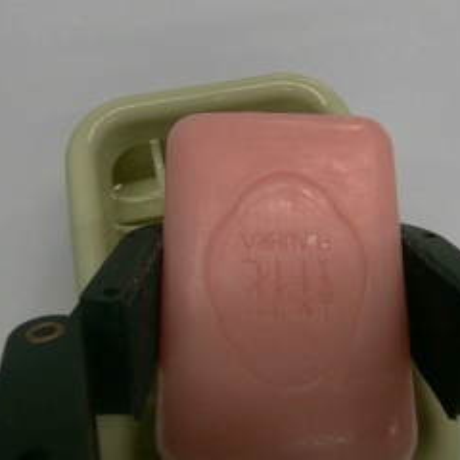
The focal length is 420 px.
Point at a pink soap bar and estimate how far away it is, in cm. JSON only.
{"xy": [286, 376], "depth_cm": 7.7}
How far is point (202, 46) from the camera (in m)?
0.169
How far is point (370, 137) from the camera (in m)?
0.087
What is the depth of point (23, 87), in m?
0.158
